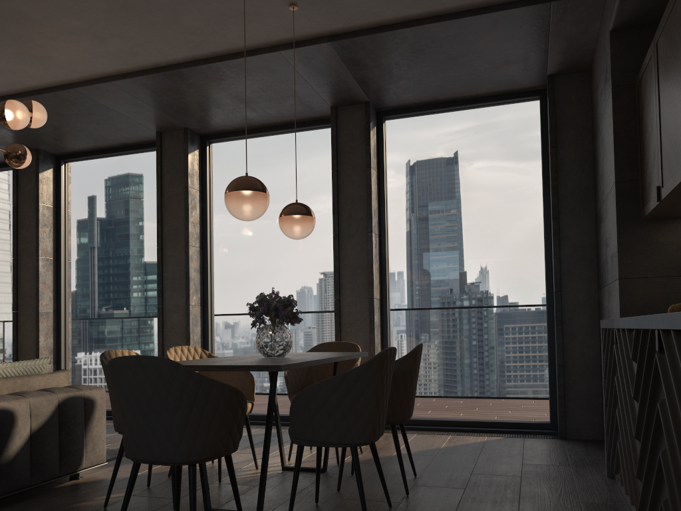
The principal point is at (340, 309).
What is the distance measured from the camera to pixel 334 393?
2.65 m

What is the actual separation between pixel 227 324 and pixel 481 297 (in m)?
2.58

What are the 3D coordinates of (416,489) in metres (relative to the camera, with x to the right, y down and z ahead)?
(0.44, 1.03, 3.37)

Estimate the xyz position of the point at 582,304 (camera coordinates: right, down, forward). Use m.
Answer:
(1.97, -0.04, 4.78)

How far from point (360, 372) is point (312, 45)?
278 cm

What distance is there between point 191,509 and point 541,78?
4412mm

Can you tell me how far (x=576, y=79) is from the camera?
15.9ft

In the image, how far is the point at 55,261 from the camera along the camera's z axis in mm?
6730

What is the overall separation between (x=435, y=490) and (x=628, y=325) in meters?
1.43

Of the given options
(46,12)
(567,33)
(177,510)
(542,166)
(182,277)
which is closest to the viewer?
(177,510)

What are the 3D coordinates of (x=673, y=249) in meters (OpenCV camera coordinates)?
(2.00, -0.36, 3.52)

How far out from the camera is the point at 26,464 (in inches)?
128

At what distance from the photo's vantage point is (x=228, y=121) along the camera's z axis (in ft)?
19.1

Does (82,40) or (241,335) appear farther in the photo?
(241,335)

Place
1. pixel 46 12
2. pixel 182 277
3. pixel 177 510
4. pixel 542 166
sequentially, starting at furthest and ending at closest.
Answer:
1. pixel 182 277
2. pixel 542 166
3. pixel 46 12
4. pixel 177 510

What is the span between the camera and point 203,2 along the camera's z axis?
3.81 metres

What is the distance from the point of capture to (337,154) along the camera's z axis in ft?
18.0

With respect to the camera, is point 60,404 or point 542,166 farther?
point 542,166

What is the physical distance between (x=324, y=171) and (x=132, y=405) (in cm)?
389

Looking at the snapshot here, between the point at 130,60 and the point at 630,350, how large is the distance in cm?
413

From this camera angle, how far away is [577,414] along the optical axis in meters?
4.77

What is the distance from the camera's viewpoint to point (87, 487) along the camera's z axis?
3557 millimetres

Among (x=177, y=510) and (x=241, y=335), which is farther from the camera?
(x=241, y=335)
